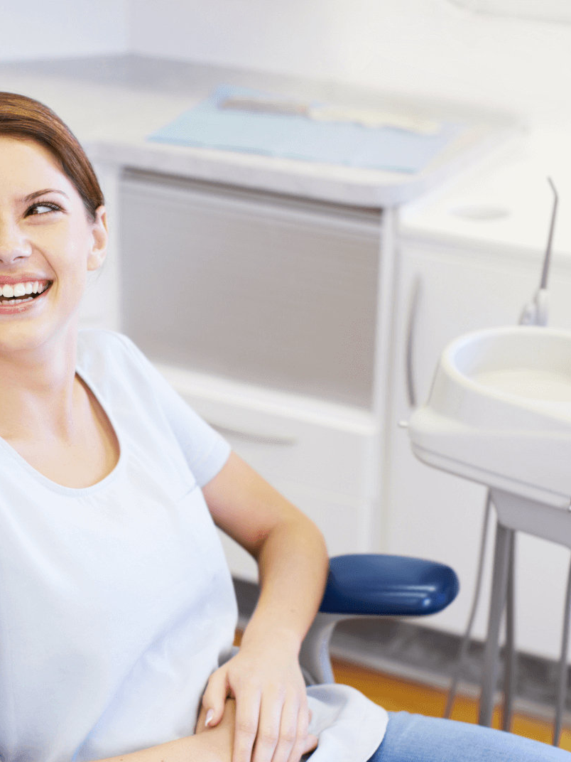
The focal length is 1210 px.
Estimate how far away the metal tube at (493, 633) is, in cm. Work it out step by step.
Endpoints: (508, 527), (489, 726)
Real size ≈ 26.2 cm
Size in the image = √((508 - 489)² + (726 - 527)²) = 200 px
Depth = focal length · real size / size in the image = 1210 · 26.2 / 200 = 158.5 cm
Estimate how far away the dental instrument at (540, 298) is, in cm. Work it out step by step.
Endpoints: (553, 181), (523, 325)
Real size ≈ 19.4 cm
Size in the image = √((553 - 523)² + (325 - 181)²) = 147 px
Depth = focal length · real size / size in the image = 1210 · 19.4 / 147 = 159.7 cm
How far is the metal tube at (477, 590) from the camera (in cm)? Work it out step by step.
Endpoints: (490, 492), (445, 718)
Real size ≈ 31.7 cm
Size in the image = √((490 - 445)² + (718 - 492)²) = 230 px
Depth = focal length · real size / size in the image = 1210 · 31.7 / 230 = 166.8 cm
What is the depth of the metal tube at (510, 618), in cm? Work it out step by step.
Endpoints: (513, 530), (508, 732)
Real size ≈ 27.1 cm
Size in the image = √((513 - 508)² + (732 - 530)²) = 202 px
Depth = focal length · real size / size in the image = 1210 · 27.1 / 202 = 162.3 cm
